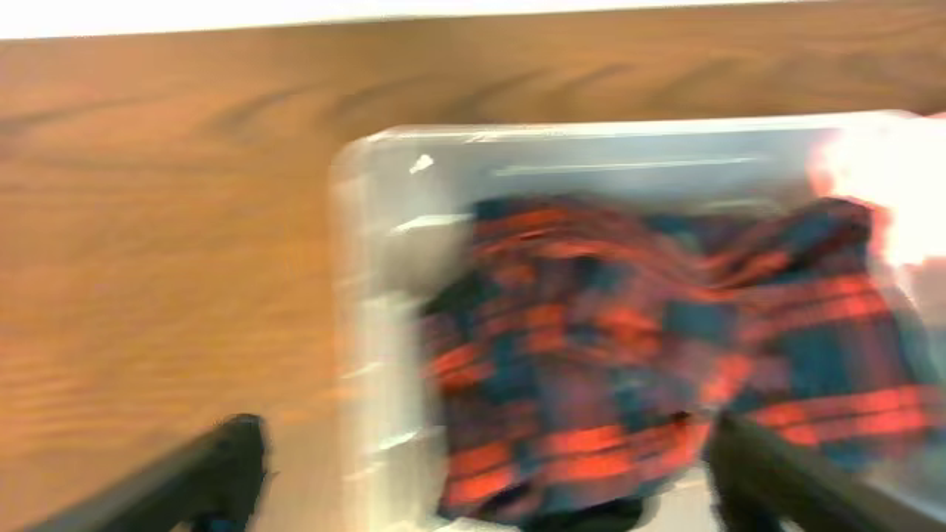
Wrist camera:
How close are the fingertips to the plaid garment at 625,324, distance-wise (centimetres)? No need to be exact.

My estimate: 23 centimetres.

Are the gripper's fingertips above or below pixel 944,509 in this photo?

The gripper's fingertips appear above pixel 944,509 in the photo.

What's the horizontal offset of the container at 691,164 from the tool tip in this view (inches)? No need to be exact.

Close to 6 inches to the right.

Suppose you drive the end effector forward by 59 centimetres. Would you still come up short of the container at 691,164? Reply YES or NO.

NO

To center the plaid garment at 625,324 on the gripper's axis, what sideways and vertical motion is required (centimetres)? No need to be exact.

It's 10 centimetres to the right and 9 centimetres down.

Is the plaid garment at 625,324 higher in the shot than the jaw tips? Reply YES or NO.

YES.

